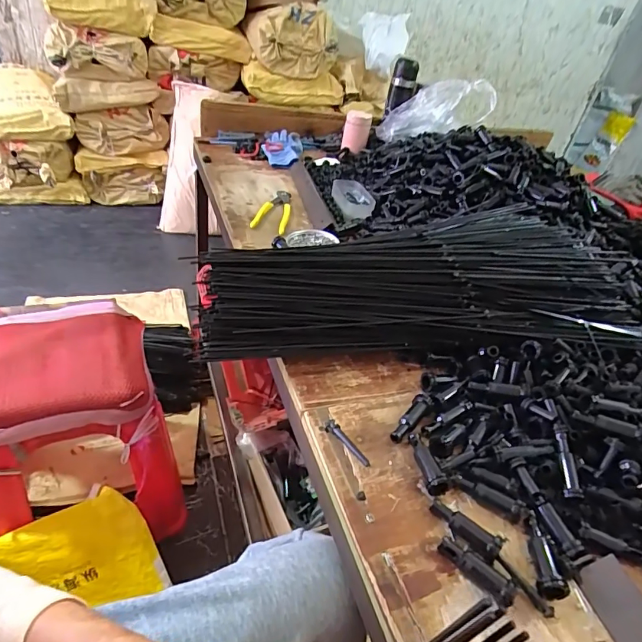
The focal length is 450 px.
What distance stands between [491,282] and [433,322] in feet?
0.350

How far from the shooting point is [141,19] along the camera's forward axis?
1.783 m

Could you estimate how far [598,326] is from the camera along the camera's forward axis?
1.872 ft

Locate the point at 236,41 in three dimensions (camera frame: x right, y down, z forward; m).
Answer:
(-0.375, -1.247, 2.012)

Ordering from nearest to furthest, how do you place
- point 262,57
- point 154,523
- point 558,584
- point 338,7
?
1. point 558,584
2. point 154,523
3. point 262,57
4. point 338,7

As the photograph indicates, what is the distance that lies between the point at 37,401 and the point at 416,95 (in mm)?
1040

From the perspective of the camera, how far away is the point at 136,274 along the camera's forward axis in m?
1.786

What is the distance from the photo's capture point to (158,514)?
1.013 meters

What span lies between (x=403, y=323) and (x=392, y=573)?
268 millimetres

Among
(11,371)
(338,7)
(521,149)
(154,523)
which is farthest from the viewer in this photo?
(338,7)

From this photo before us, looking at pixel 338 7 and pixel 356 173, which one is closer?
pixel 356 173

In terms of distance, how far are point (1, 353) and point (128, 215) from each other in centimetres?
147.3

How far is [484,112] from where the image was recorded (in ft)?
3.486

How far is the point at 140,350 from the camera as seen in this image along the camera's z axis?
2.900 ft

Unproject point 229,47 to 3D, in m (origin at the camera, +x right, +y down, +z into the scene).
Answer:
(-0.411, -1.233, 2.035)

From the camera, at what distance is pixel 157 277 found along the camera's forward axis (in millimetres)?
1786

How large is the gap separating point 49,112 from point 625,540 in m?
2.259

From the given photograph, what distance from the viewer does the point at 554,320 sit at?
0.573 metres

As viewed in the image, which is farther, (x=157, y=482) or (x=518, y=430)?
(x=157, y=482)

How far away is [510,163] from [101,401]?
878 millimetres

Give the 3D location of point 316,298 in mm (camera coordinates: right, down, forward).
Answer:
(-5, -27, 539)

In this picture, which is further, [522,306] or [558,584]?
[522,306]

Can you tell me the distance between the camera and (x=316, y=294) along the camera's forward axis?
540 mm
